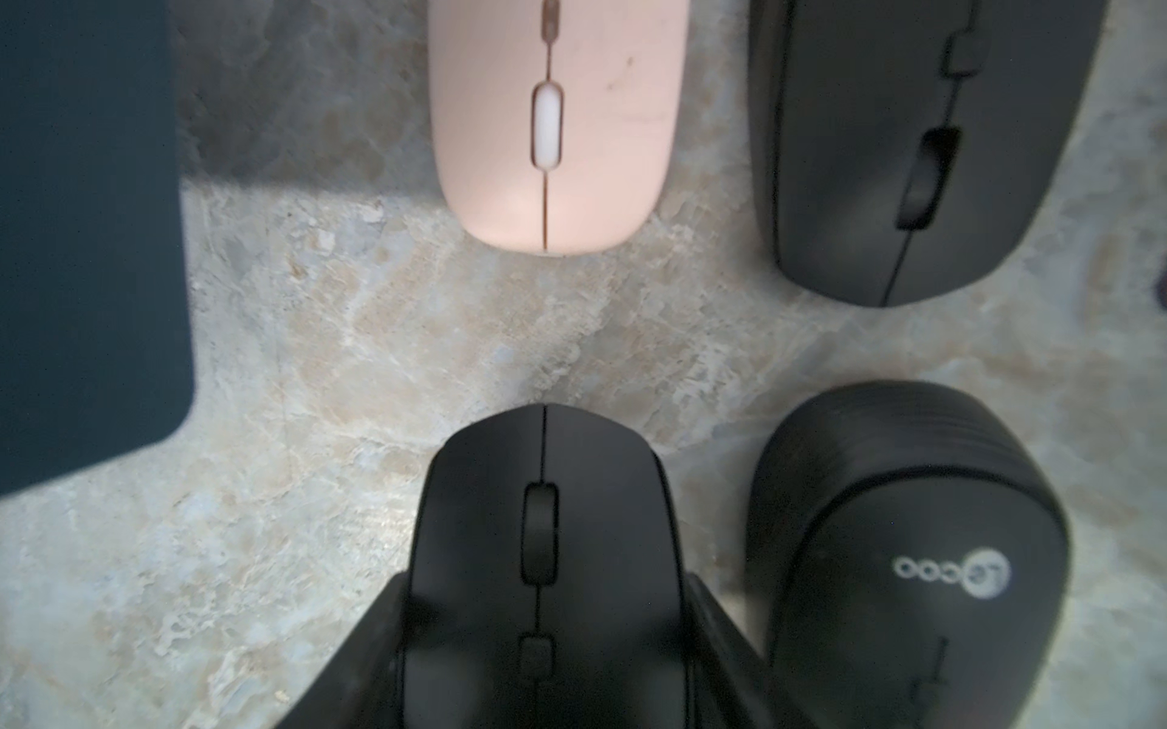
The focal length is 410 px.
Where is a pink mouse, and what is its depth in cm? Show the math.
Position in the image: (553, 77)
Endpoints: (433, 127), (674, 127)
Size in the image = 674 - 433 = 241 px
Real size: about 5.4 cm
Distance = focal length * real size / size in the image = 410 * 5.4 / 241 = 9.2 cm
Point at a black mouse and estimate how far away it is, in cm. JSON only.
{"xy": [913, 102], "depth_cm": 7.7}
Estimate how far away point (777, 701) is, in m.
0.060
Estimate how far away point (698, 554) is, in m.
0.117
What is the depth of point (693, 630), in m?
0.080
